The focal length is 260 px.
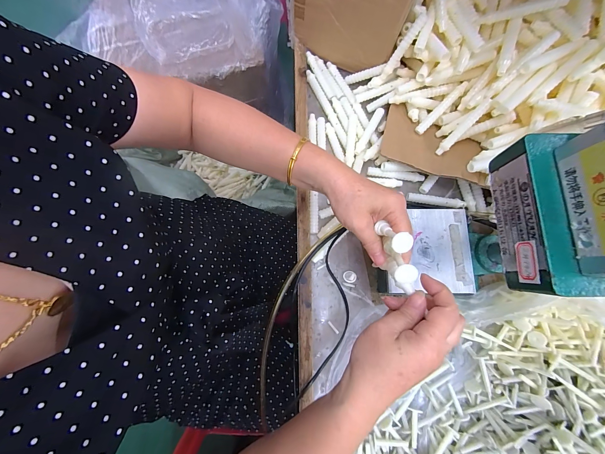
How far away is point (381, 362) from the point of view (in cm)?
21.3

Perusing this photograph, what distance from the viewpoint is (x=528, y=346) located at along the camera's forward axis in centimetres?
35.6

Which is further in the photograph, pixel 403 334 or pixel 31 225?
pixel 403 334

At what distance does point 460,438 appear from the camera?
1.111 ft

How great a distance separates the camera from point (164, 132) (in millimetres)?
292

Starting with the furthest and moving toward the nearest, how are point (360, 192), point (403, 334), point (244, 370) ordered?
point (244, 370), point (360, 192), point (403, 334)

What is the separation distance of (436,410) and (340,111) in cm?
48.1

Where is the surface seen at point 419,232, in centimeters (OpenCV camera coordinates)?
(17.0, 0.8, 37.8)

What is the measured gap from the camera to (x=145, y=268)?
19.6 cm

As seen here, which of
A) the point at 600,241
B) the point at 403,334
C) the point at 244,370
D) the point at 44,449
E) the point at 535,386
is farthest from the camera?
the point at 244,370

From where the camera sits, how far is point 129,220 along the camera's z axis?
0.189 meters

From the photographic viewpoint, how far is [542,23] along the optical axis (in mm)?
343

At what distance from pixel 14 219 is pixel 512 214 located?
0.308 meters

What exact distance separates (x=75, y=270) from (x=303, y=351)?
0.283 meters

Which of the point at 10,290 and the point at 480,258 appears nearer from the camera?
the point at 10,290

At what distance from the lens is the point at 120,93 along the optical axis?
0.748 feet

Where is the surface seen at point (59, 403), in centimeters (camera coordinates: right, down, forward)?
(-14.9, 10.8, 16.0)

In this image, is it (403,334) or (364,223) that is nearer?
(403,334)

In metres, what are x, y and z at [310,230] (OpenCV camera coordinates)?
(0.013, 0.006, 0.411)

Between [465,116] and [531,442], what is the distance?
44.2cm

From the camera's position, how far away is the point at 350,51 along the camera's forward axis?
43.6 centimetres

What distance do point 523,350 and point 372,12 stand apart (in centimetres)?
51.2

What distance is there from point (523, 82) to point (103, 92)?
48.3 centimetres
